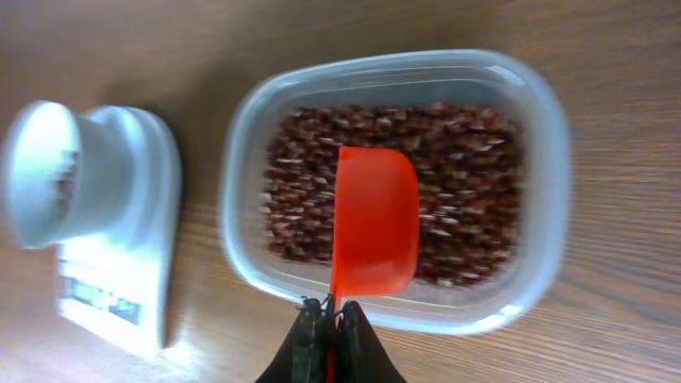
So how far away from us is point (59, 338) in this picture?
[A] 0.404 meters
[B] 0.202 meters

[A] 0.404 meters

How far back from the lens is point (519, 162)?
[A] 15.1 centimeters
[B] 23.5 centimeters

[A] 15.1 centimeters

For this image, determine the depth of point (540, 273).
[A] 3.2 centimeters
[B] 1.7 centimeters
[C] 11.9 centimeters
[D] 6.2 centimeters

[C] 11.9 centimeters

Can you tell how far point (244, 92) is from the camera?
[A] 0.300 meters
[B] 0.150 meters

[A] 0.300 meters

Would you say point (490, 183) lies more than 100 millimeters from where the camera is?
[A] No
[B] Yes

[B] Yes

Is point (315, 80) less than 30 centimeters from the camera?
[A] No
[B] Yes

[B] Yes

